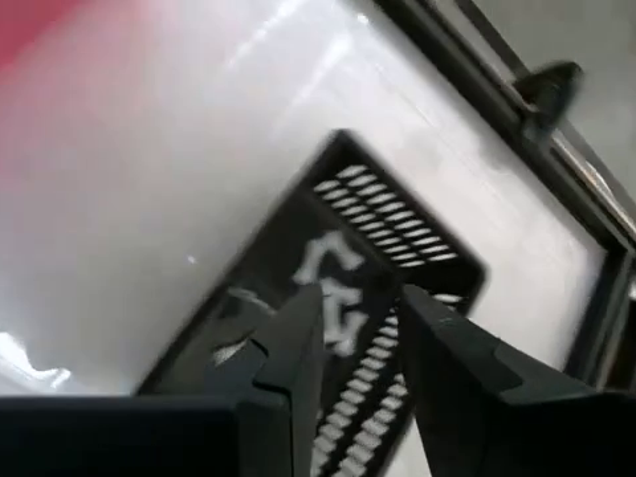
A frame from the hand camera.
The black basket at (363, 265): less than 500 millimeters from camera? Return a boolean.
true
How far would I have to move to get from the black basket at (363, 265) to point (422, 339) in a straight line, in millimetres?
164 millimeters
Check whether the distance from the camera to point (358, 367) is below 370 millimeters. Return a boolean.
true
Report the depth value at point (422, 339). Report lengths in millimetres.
86 millimeters
